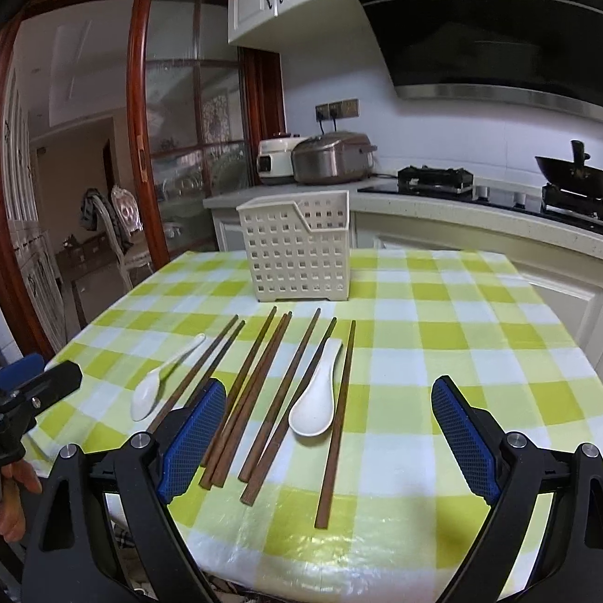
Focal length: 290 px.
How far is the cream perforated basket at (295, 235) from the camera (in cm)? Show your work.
Actual span ≈ 14.4 cm
Edges: (245, 246), (348, 245)
Apparent span = sqrt((348 - 245)^2 + (246 - 245)^2) = 103 px
Distance from the camera = focal length * actual span / apparent span = 290 * 14.4 / 103 = 40.5 cm
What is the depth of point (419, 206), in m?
0.61
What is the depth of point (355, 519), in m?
0.16
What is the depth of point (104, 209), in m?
1.60
